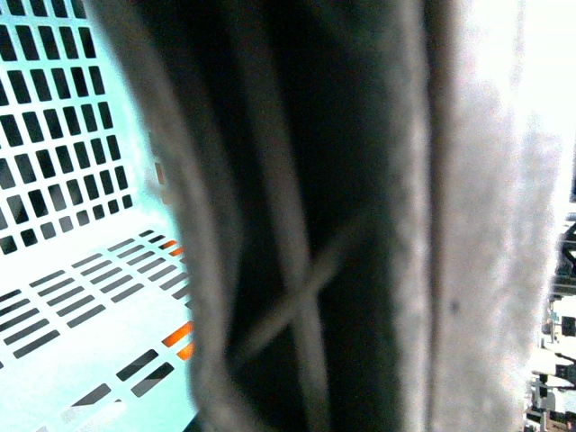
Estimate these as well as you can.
**Along the viewing direction, how far away is the spot at pixel (52, 316)? Roughly is fine. Write numbers in words.**
two hundred forty-four millimetres

**Find the depth of the spot at pixel (50, 319). Roughly is fine. Write numbers in words.**
two hundred forty-two millimetres

**Can you see whether the spot at pixel (91, 281) or the spot at pixel (58, 328) is farther from the camera?**
the spot at pixel (91, 281)

**Along the viewing direction, how far away is the spot at pixel (59, 326)? Roughly is fine. Write numbers in words.**
two hundred thirty-seven millimetres

